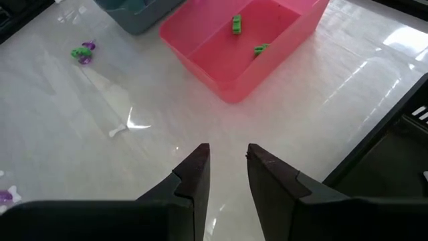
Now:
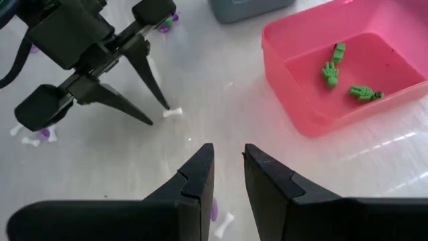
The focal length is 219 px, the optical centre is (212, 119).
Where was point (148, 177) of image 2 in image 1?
[116, 192]
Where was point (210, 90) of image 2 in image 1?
[143, 97]
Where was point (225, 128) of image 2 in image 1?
[166, 124]
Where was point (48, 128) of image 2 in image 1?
[8, 191]
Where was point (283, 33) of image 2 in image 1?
[181, 26]
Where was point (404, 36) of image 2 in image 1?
out of view
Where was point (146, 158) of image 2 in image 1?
[108, 178]
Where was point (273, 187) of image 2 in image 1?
on the gripper
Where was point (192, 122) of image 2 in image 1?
[137, 131]
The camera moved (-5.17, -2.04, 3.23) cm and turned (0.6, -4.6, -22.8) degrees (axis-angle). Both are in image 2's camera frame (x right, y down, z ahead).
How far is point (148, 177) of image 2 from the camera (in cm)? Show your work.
Same point in image 1: (116, 192)
Lens distortion: small
With the camera's turn undone = (116, 192) rotated by (-0.6, 4.6, 22.8) degrees = (115, 154)
Shift in x = 115 - 148 = -33 px
Pixels from centre = 115 - 212 = -97 px
Depth = (focal length * move right - pixels from centre * move ahead) / shift = (219 * (-5.17) - (-97) * 3.23) / (-33) = (-1132.23 - (-313.31)) / (-33) = -818.92 / (-33) = 24.8 cm
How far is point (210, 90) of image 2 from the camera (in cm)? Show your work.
Same point in image 1: (143, 97)
Lens distortion: small
With the camera's turn undone = (143, 97) rotated by (-0.6, 4.6, 22.8) degrees = (175, 79)
Shift in x = 175 - 210 = -35 px
Pixels from centre = 175 - 212 = -37 px
Depth = (focal length * move right - pixels from centre * move ahead) / shift = (219 * (-5.17) - (-37) * 3.23) / (-35) = (-1132.23 - (-119.51)) / (-35) = -1012.72 / (-35) = 28.9 cm
